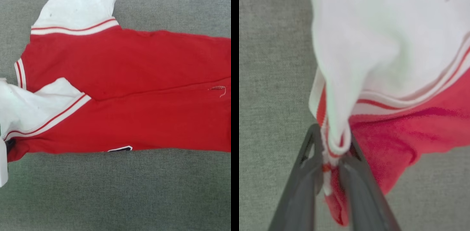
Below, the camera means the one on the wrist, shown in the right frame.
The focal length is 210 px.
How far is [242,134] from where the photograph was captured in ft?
0.36

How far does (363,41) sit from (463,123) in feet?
0.23

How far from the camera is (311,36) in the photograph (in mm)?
102

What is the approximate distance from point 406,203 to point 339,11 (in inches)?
4.64

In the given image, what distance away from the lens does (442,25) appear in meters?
0.10

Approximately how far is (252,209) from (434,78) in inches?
5.01

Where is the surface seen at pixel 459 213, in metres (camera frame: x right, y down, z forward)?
(0.066, 0.062, 0.146)

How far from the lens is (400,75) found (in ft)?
0.34

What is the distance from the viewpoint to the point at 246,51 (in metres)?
0.10

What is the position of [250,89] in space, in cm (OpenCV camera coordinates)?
(-5.4, -1.3, 10.5)

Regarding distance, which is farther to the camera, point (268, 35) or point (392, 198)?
point (392, 198)

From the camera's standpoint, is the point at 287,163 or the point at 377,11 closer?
the point at 377,11

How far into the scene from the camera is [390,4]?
0.310 ft

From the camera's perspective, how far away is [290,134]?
11.4 centimetres

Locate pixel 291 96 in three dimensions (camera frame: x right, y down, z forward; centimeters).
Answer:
(-3.3, -1.0, 10.8)

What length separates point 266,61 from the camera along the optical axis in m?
0.10

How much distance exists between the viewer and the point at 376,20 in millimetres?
96

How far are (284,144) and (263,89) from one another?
3.2 centimetres

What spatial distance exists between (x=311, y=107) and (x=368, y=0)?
5.8cm

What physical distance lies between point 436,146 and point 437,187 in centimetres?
2.9

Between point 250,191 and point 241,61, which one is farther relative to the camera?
point 250,191
